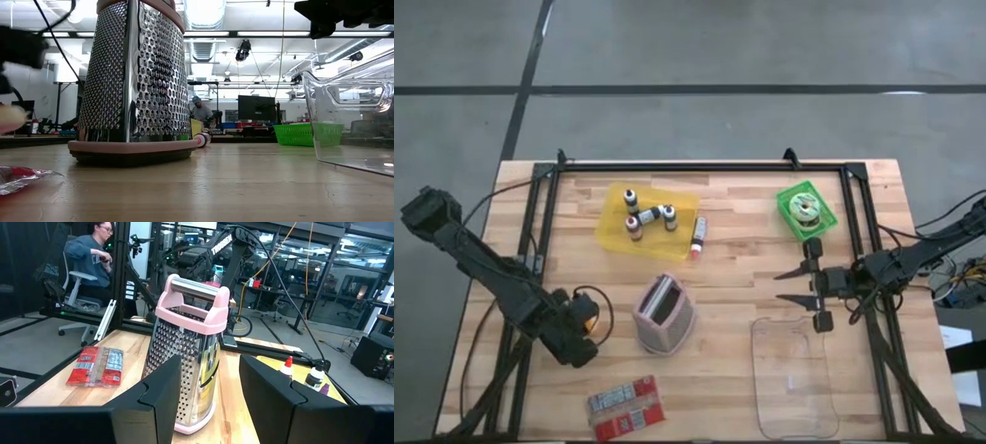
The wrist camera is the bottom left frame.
how far r the fingers from the red snack packet @ 96,366
Roughly is fine. Reply in plain English.
Answer:
Right now, the red snack packet @ 96,366 is 439 mm from the gripper tips.
